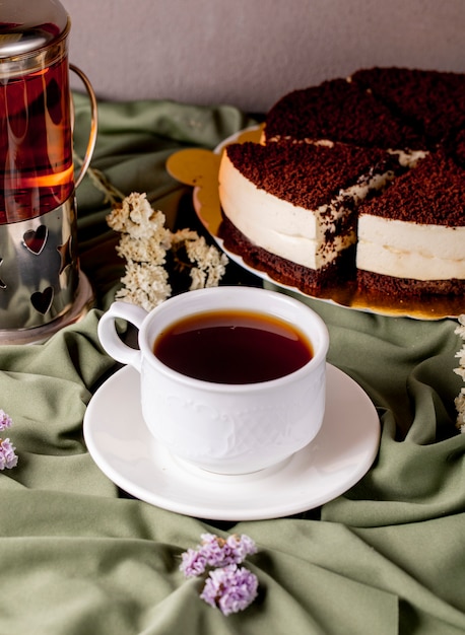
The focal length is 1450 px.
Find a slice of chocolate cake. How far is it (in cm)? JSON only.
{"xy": [299, 206], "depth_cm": 87.1}
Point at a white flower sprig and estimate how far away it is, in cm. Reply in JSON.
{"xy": [155, 251], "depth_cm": 85.5}
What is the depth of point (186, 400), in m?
0.682
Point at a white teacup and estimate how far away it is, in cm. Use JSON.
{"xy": [218, 405], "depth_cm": 67.8}
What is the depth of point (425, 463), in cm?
72.5
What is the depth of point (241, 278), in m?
0.898
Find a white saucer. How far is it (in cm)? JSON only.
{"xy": [233, 492], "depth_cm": 69.6}
